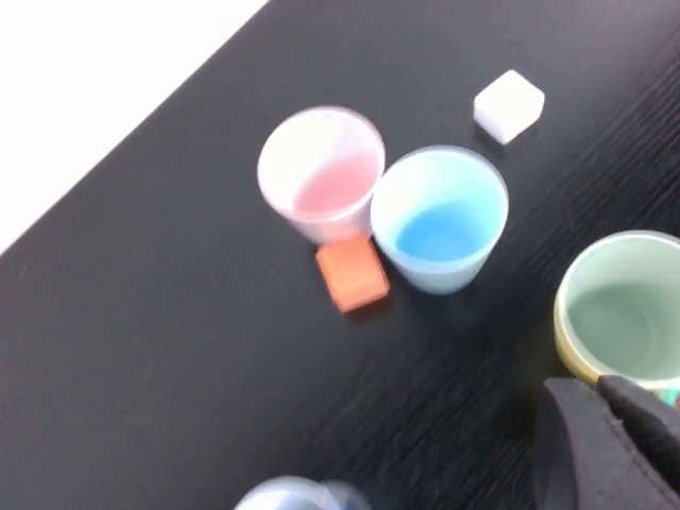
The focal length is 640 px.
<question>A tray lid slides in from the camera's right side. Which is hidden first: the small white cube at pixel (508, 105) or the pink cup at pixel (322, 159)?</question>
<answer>the small white cube</answer>
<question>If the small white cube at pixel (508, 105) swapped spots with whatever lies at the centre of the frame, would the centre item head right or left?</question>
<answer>right</answer>
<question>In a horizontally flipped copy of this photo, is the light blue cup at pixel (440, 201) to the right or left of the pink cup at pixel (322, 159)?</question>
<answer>left</answer>
